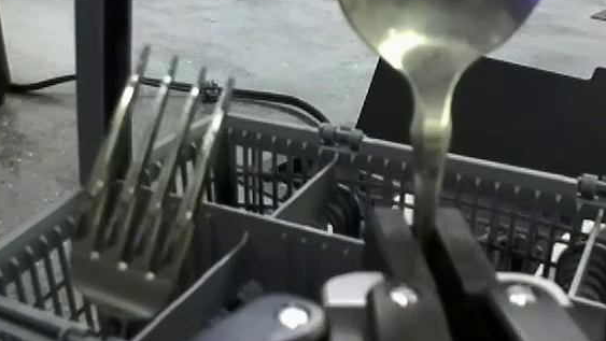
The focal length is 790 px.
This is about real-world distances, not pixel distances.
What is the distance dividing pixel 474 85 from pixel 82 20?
1.190 feet

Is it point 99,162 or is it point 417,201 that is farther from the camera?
point 99,162

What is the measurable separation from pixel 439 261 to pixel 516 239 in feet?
0.498

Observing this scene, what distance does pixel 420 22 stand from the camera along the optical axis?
147 mm

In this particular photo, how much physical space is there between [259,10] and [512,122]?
0.487 m

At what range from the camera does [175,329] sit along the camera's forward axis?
0.722 ft

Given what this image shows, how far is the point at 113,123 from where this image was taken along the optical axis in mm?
260

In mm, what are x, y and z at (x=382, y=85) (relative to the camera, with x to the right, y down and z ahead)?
(59, -64, 597)

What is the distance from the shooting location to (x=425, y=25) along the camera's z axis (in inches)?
5.81

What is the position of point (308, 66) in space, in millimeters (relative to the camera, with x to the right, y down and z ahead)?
(4, -101, 768)

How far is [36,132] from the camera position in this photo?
0.616 metres

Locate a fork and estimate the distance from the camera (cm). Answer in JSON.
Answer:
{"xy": [143, 216], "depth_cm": 26.9}

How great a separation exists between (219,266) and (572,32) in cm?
73.2

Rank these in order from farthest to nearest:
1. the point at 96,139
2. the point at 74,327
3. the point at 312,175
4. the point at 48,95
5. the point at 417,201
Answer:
the point at 48,95 > the point at 312,175 > the point at 96,139 > the point at 74,327 > the point at 417,201

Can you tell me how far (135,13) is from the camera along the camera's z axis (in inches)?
37.06

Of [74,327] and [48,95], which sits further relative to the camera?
[48,95]

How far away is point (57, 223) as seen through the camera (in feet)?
0.848

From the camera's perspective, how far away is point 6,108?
26.05 inches
